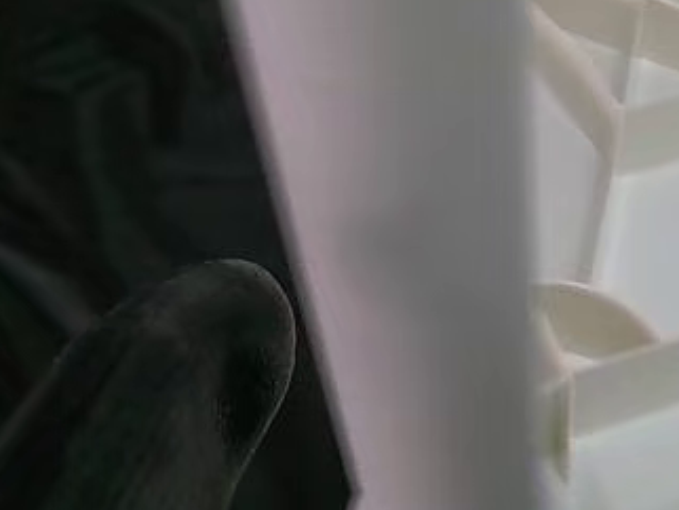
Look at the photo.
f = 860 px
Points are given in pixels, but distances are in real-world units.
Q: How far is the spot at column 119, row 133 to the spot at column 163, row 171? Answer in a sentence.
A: Going straight from the spot at column 119, row 133 to the spot at column 163, row 171 covers 0.041 meters.
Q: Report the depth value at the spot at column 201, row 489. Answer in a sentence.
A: The camera is separated from the spot at column 201, row 489 by 0.078 meters.
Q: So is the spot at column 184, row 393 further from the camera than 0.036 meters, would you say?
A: Yep.
